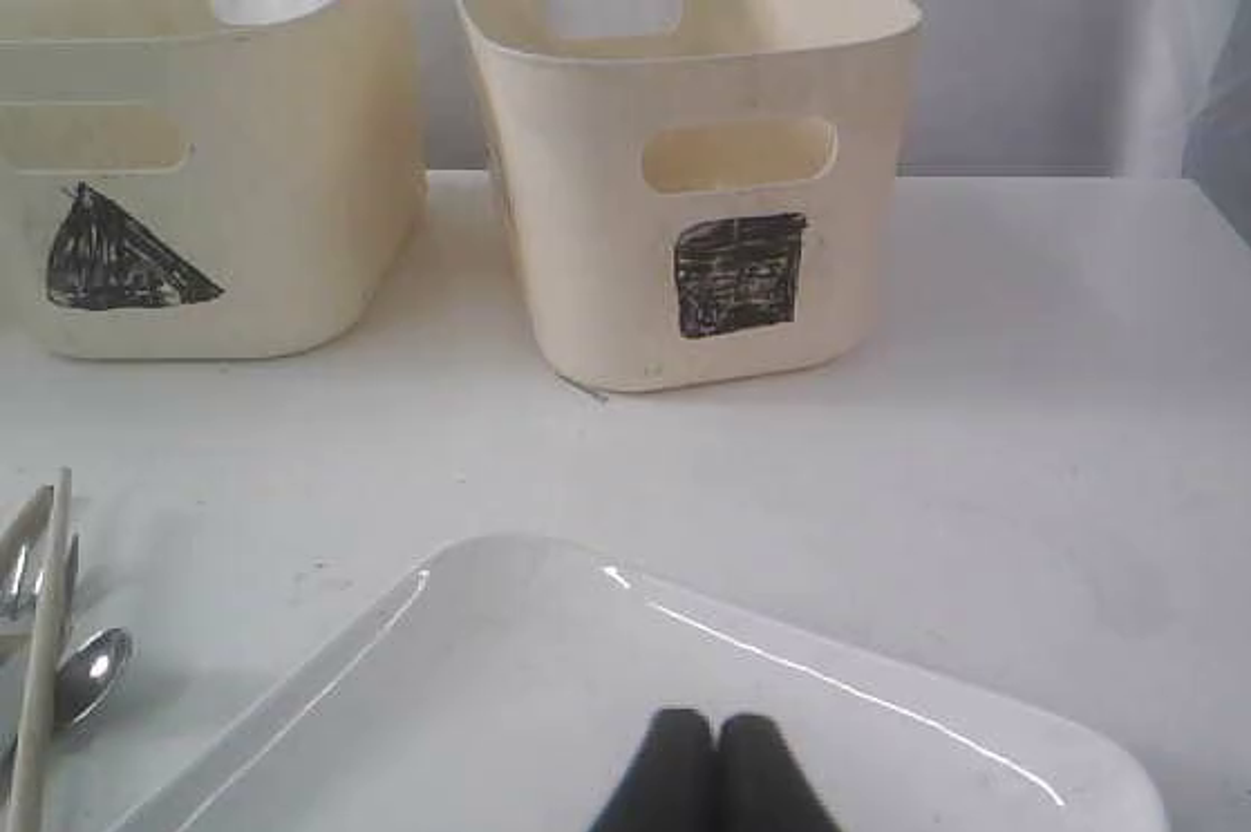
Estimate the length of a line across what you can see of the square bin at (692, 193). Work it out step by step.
True size ≈ 16.5 cm
Opposite edges: (502, 196), (889, 196)
Apparent size = 889 - 502 = 387 px
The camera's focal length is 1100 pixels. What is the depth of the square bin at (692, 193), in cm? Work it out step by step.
Distance from the camera = focal length · true size / apparent size = 1100 · 16.5 / 387 = 46.9 cm
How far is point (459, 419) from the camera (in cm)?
49.7
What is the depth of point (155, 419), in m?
0.504
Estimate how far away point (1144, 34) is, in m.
0.716
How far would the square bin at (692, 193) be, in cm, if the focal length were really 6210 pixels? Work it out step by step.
Distance from the camera = focal length · true size / apparent size = 6210 · 16.5 / 387 = 264.8 cm
